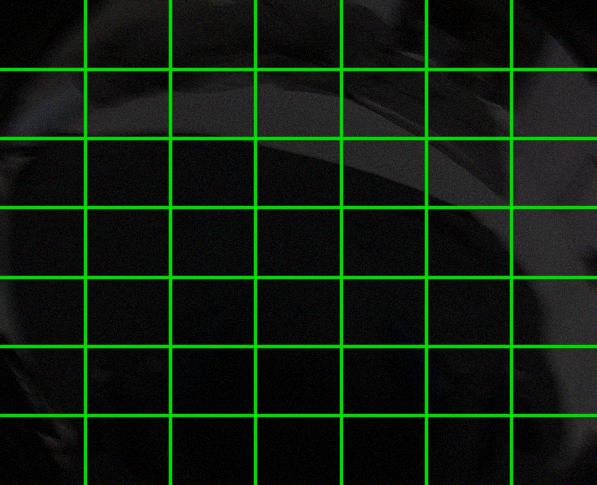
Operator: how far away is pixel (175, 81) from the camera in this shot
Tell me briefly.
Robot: The distance between the lens and pixel (175, 81) is 42.1 centimetres.
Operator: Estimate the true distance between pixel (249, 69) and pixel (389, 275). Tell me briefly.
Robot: The vector from pixel (249, 69) to pixel (389, 275) has a length of 63.9 centimetres.
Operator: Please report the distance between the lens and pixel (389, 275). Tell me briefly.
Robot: In camera coordinates, pixel (389, 275) has a depth of 15.1 centimetres.
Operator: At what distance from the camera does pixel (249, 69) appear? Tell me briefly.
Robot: The estimated depth of pixel (249, 69) from the camera is 45.9 centimetres.
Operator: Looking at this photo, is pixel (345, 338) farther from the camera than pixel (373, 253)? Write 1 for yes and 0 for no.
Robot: 0
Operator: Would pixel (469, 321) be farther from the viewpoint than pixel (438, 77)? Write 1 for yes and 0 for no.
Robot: 0
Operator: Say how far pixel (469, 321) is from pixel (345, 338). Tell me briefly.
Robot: Between pixel (469, 321) and pixel (345, 338), the distance is 9.9 centimetres.
